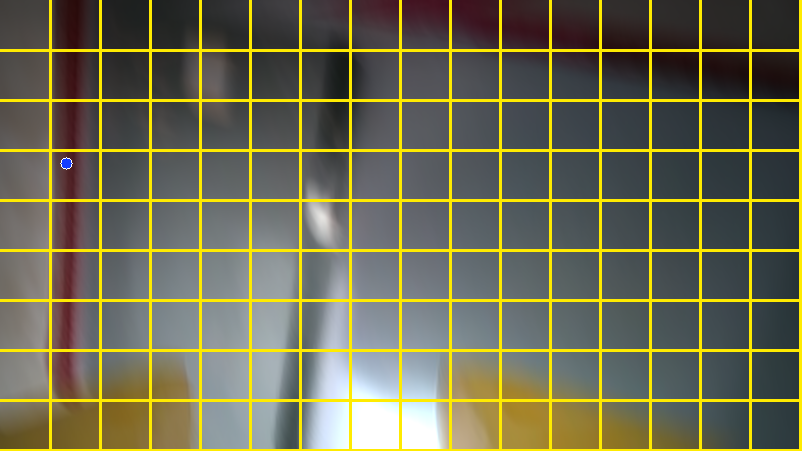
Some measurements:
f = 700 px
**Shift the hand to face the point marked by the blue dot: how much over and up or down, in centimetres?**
5.4 centimeters to the left, then 0.0 centimeters up

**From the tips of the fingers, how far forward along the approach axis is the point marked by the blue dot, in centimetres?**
6.6 centimeters

